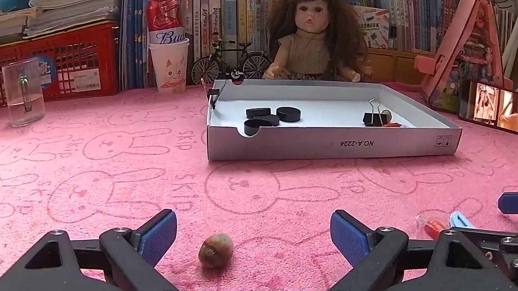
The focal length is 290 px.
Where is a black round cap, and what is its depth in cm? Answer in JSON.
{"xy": [289, 114], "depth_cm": 39.2}
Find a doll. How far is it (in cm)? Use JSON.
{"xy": [315, 32], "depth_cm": 52.6}
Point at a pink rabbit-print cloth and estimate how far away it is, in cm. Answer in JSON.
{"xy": [100, 163], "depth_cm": 27.3}
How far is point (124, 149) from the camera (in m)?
0.306
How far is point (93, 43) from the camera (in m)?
0.503
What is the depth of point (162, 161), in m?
0.283
